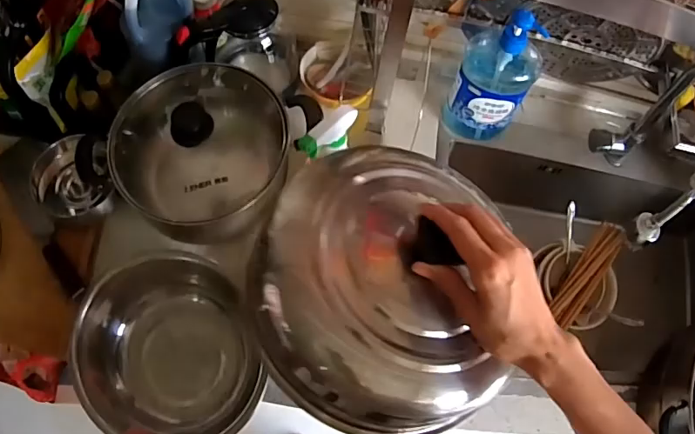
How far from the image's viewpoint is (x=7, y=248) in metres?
0.711

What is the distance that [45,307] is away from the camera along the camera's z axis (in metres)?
0.698

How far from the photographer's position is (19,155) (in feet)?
2.617

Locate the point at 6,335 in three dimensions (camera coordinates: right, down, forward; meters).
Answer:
(-0.514, 0.186, 0.679)

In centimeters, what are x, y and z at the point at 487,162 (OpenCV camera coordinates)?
(29.0, -11.2, 108.0)

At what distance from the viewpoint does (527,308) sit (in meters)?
0.373

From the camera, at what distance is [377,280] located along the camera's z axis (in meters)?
0.453

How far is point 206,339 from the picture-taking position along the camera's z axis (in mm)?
742

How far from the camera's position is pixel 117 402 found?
24.08 inches

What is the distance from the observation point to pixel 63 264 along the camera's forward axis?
0.712m

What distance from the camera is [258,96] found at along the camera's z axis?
813mm

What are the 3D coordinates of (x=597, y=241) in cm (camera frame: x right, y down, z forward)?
(42.3, 4.4, 83.5)
